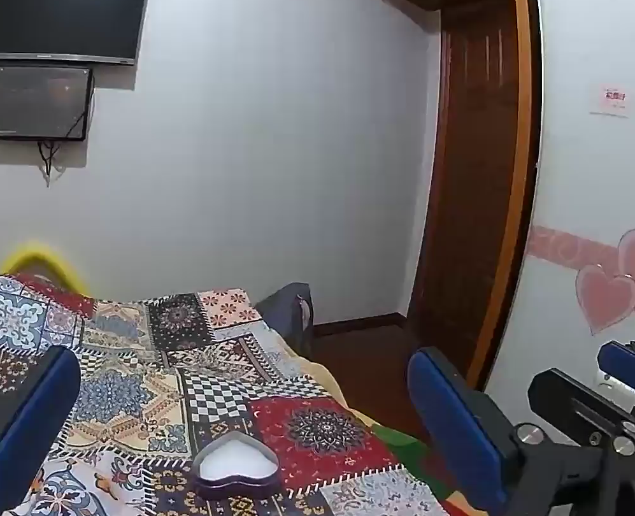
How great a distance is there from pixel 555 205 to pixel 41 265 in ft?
6.156

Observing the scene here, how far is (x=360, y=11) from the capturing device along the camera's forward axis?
180.5 cm

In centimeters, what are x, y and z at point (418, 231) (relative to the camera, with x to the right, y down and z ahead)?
(63.0, -15.6, 236.4)

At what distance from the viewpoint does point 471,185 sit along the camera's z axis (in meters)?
1.954

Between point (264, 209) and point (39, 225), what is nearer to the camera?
point (39, 225)

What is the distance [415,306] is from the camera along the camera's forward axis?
2.374m

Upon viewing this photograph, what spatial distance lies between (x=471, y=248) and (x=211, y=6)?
1.714 m

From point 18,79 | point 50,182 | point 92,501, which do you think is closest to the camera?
point 92,501

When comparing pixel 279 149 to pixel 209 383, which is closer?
pixel 209 383

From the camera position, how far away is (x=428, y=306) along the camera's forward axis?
2.266 metres

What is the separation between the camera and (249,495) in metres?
0.372

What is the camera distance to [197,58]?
1.422m

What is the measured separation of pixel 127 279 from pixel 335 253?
108.2 cm

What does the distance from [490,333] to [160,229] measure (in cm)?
134.8

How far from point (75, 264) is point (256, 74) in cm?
113.5

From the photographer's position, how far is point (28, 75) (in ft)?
3.307

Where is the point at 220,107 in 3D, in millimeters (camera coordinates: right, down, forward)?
(-397, -643, 1541)

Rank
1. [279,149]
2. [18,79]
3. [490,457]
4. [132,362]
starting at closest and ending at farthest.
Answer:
1. [490,457]
2. [132,362]
3. [18,79]
4. [279,149]

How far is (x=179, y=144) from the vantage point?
1.485 m

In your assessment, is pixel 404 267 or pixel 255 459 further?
pixel 404 267

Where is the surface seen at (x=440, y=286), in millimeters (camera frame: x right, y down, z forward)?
(716, 169, 2186)

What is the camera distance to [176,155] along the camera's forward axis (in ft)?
4.891

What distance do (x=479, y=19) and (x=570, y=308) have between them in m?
1.616
